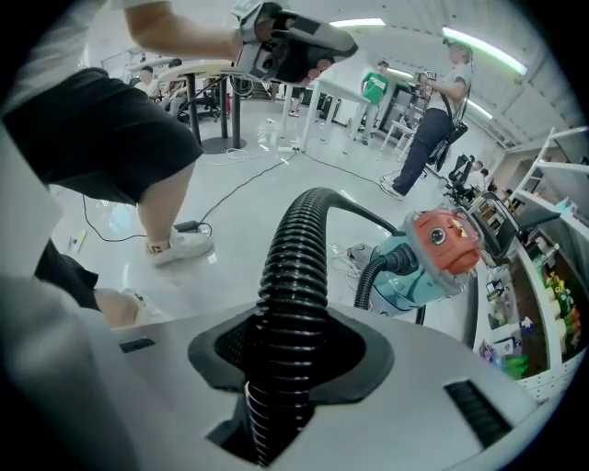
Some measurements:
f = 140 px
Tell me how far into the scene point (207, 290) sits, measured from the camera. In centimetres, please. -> Maybe 44.9 cm.
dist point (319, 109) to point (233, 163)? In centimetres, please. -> 559.6 cm
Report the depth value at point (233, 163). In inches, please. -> Roughly 40.4 in from the viewpoint.
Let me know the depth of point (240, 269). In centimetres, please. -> Maybe 52.4 cm.
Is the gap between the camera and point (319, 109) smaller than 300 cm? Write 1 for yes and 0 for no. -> 0
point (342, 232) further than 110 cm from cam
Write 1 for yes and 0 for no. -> 0
